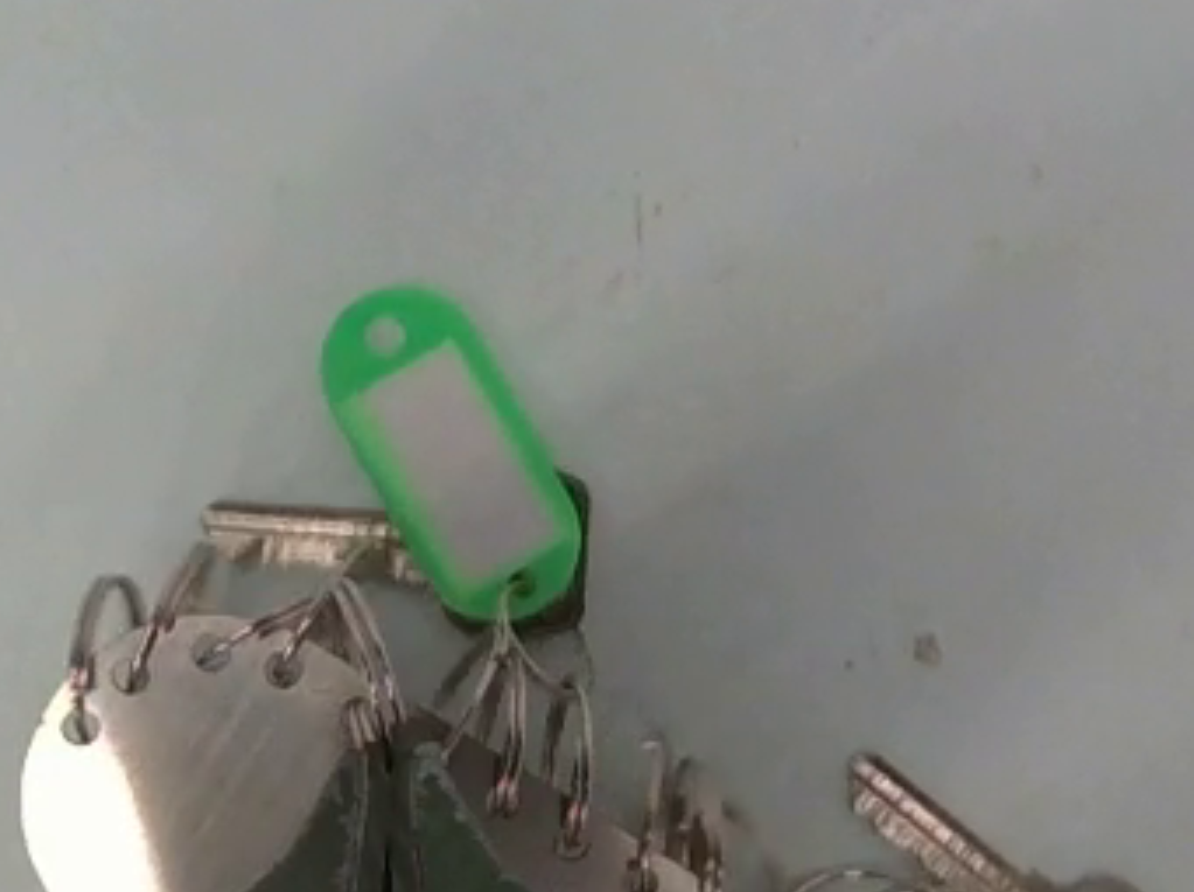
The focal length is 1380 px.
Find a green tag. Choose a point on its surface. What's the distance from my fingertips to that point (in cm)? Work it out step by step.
Where the fingertips would meet: pixel (389, 785), depth ~ 14.9 cm
Green tag: pixel (449, 452), depth ~ 18.7 cm
Forward = object depth - fingertip depth = 18.7 - 14.9 = 3.8 cm
Right of the fingertips ~ 0.8 cm
Down from the fingertips ~ -4.1 cm
Straight-line distance = sqrt(forward**2 + right**2 + down**2) = sqrt(3.8**2 + 0.8**2 + (-4.1)**2) = 5.6 cm
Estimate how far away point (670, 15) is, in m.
0.189
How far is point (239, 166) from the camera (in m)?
0.190
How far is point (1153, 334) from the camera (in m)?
0.186
